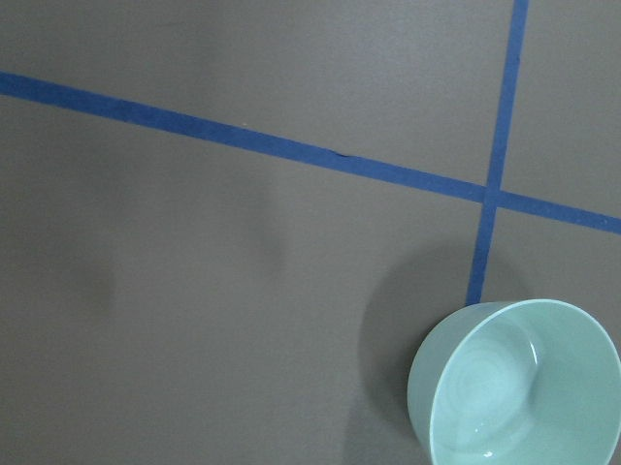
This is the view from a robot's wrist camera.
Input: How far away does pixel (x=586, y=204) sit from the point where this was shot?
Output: About 28.3 cm
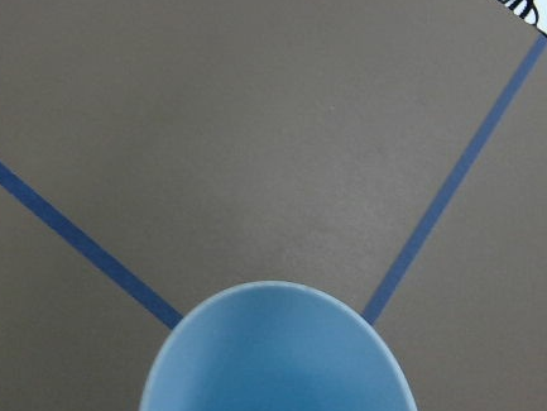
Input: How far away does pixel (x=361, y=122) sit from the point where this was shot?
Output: About 42.0 cm
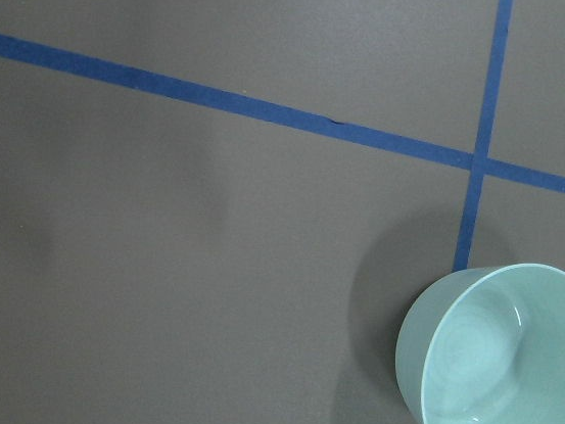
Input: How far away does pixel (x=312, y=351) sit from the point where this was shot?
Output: About 26.4 cm
